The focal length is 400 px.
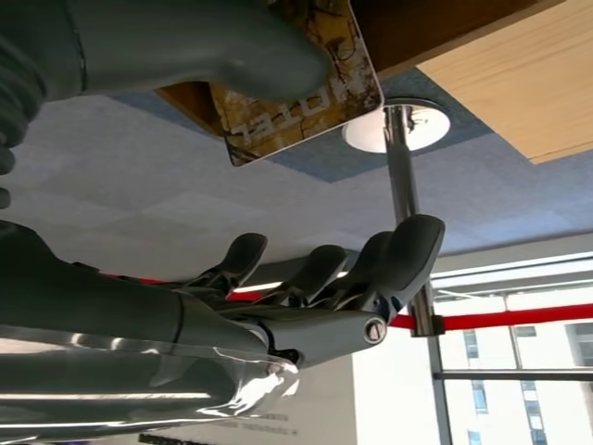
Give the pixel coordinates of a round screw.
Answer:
(372, 330)

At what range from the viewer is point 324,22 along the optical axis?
0.364ft

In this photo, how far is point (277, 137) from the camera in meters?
0.120

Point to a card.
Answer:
[310,115]

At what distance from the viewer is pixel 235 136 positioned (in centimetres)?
12.9

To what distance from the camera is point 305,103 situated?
0.375 feet
